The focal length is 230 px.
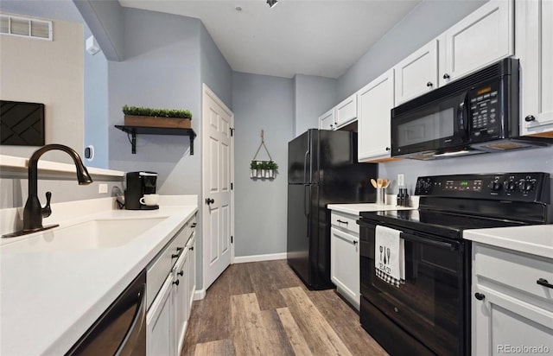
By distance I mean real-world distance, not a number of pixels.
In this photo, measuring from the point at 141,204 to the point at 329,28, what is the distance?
8.07 ft

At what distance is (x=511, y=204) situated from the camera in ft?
4.18

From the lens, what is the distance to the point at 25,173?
102 centimetres

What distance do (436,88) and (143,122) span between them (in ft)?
7.34

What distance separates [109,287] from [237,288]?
223cm

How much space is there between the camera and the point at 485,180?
4.72 ft

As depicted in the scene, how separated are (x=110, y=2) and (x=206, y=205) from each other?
6.18ft

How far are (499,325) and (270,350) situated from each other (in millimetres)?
1253

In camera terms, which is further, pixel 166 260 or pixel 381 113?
pixel 381 113

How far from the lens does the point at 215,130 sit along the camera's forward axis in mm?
2576

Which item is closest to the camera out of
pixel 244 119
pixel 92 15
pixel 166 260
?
pixel 166 260

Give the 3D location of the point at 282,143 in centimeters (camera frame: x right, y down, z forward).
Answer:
(8, -51, 339)

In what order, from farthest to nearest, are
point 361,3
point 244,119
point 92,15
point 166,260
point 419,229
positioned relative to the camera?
point 244,119 → point 361,3 → point 92,15 → point 419,229 → point 166,260

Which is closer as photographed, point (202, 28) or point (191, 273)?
point (191, 273)

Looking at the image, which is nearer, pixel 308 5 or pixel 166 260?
pixel 166 260

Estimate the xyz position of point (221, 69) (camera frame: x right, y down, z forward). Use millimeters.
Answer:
(-675, -1334, 2801)

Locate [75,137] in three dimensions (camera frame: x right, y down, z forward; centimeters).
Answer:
(-182, -36, 206)

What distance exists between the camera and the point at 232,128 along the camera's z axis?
123 inches

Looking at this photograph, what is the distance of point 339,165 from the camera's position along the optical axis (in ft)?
7.97

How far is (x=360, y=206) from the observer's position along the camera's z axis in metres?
2.13

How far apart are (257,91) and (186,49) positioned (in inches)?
49.1

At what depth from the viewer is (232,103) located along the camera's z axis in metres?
3.22

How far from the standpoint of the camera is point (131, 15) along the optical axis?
2.10 meters
